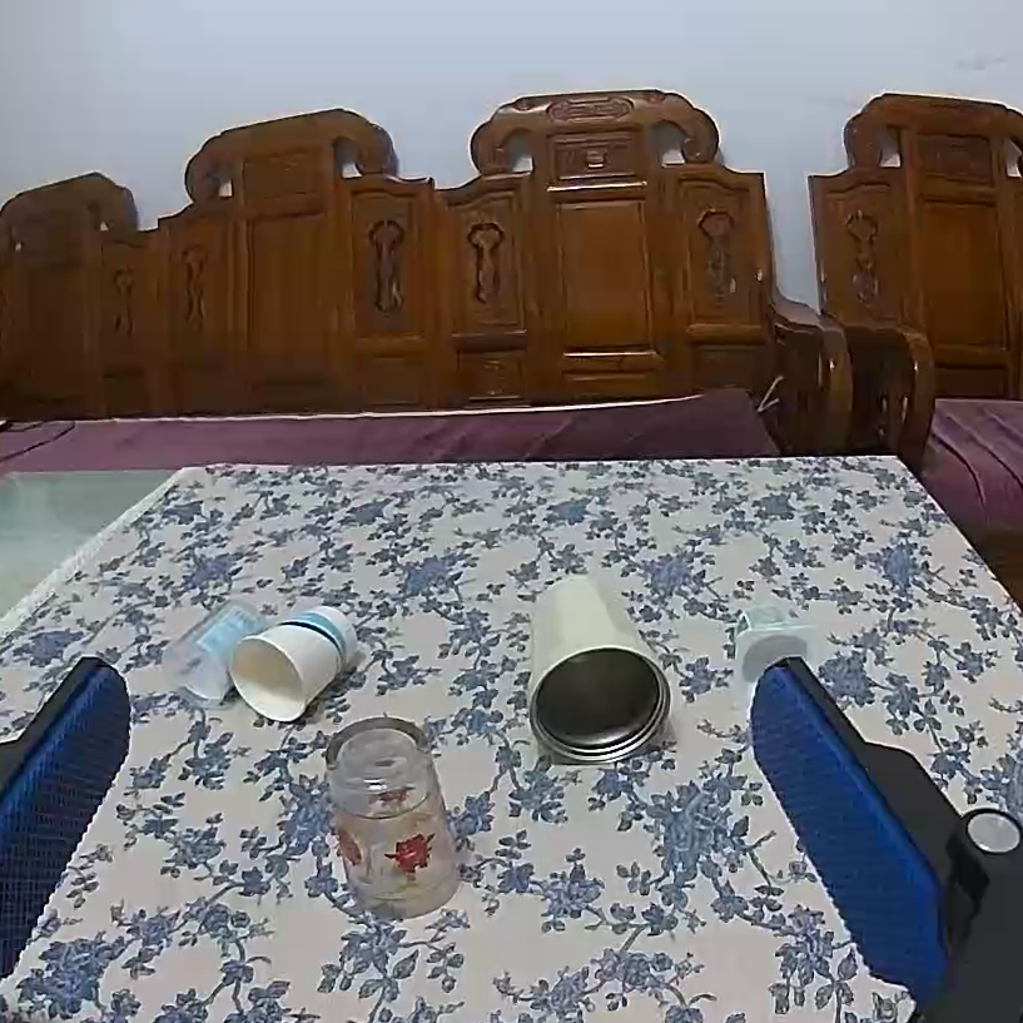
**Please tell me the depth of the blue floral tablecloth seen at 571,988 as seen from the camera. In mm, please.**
That's 313 mm.

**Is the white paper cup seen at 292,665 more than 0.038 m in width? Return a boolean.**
True

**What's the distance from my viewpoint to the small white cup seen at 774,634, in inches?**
19.2 in, roughly.

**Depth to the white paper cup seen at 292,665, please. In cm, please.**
Somewhere near 52.3 cm.

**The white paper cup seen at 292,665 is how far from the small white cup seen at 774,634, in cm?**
Around 33.7 cm.

